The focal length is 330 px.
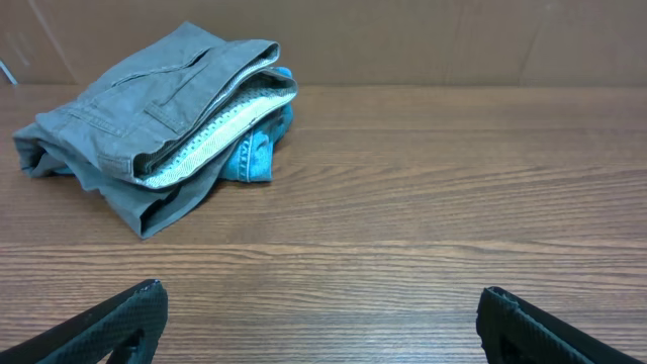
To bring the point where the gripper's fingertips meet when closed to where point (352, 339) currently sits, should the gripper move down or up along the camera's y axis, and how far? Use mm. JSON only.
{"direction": "down", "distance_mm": 83}

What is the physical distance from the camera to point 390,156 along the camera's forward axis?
1.411ft

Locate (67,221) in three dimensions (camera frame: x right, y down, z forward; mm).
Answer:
(-264, 40, 332)

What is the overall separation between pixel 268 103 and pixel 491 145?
31.0 cm

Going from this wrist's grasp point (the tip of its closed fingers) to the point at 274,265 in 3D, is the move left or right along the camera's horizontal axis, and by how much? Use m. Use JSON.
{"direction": "left", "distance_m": 0.044}

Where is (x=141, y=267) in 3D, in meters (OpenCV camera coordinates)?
(-0.164, 0.075, 0.290)

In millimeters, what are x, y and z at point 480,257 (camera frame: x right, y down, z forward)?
(145, 69, 304)

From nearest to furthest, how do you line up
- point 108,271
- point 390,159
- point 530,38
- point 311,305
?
1. point 311,305
2. point 108,271
3. point 390,159
4. point 530,38

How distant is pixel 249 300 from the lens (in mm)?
267

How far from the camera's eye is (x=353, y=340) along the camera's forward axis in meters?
0.244

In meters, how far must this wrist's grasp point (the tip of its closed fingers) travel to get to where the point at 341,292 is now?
0.189

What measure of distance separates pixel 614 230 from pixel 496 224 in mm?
119

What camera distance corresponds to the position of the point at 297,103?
547 millimetres

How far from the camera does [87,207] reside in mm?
348

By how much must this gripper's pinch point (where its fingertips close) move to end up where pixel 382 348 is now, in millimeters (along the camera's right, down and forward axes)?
(43, 87, 144)

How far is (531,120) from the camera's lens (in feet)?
1.681

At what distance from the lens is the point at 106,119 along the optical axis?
319 millimetres

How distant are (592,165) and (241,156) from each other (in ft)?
1.456

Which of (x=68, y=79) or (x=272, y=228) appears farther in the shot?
(x=68, y=79)

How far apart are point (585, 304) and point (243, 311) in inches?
11.00

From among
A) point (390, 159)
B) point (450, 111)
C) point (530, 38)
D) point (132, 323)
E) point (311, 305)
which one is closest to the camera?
point (132, 323)

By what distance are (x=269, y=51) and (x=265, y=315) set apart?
0.905 feet

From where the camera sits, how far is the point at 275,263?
11.67 inches

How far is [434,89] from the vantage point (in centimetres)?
60.3

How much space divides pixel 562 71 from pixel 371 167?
47.8 cm

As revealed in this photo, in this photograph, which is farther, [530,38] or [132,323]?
[530,38]

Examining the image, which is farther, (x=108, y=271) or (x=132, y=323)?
(x=108, y=271)
